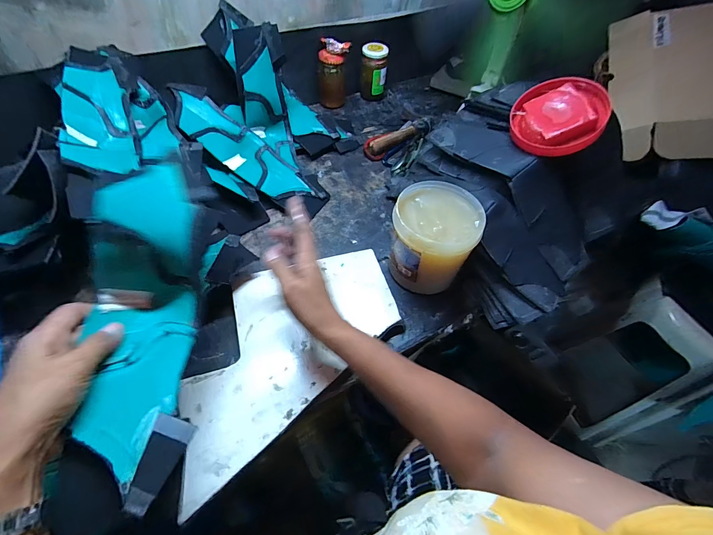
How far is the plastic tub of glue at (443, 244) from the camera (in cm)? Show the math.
Endpoints: (435, 180), (435, 294)
Actual size ≈ 16.9 cm
Size in the image = 294 - 180 = 114 px
Focal length ≈ 340 px
Depth = focal length × actual size / size in the image = 340 × 16.9 / 114 = 50.4 cm
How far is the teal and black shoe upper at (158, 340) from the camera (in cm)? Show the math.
Endpoints: (154, 164), (123, 494)
Actual size ≈ 29.7 cm
Size in the image = √((154 - 123)² + (494 - 164)²) = 331 px
Depth = focal length × actual size / size in the image = 340 × 29.7 / 331 = 30.5 cm
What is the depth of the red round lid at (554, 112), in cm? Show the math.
Endpoints: (509, 117), (610, 117)
Actual size ≈ 14.3 cm
Size in the image = 610 - 509 = 101 px
Depth = focal length × actual size / size in the image = 340 × 14.3 / 101 = 48.1 cm
